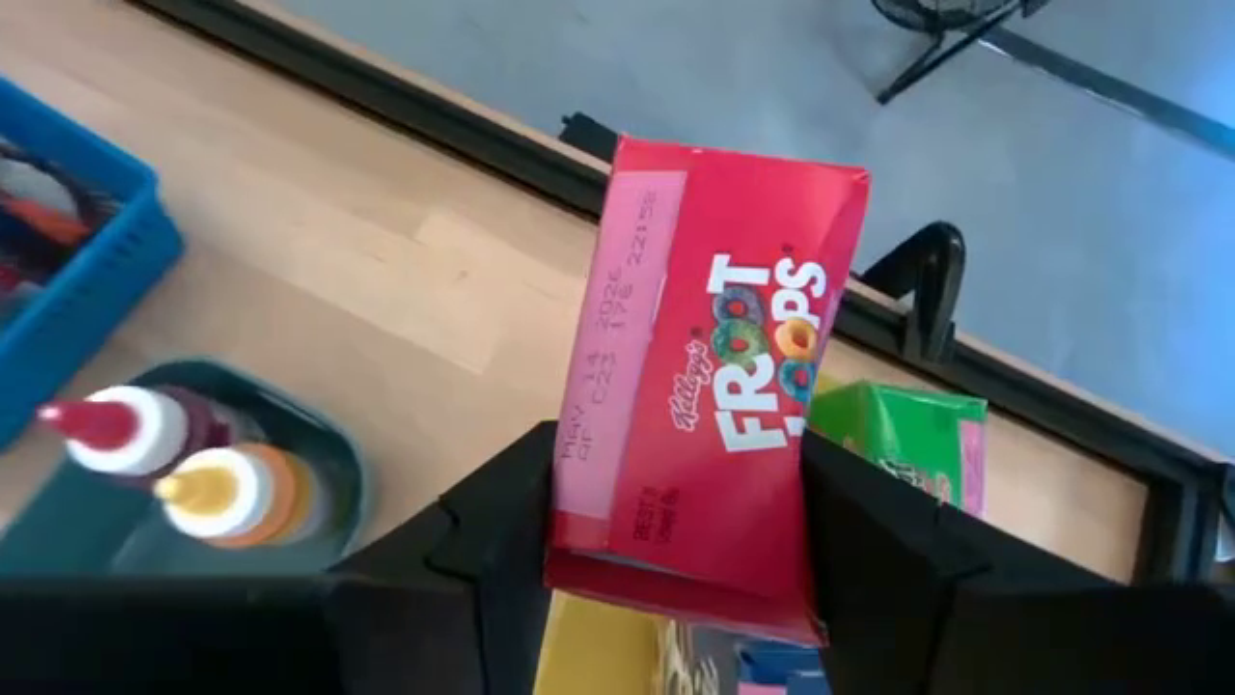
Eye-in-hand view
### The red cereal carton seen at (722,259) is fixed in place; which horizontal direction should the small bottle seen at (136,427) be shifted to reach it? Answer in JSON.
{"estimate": "right"}

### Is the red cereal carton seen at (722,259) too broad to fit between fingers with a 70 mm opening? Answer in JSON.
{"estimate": false}

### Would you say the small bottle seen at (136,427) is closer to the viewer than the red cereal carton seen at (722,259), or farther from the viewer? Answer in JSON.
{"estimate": "farther"}

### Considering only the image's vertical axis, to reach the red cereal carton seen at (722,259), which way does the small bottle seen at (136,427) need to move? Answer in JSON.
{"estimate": "up"}

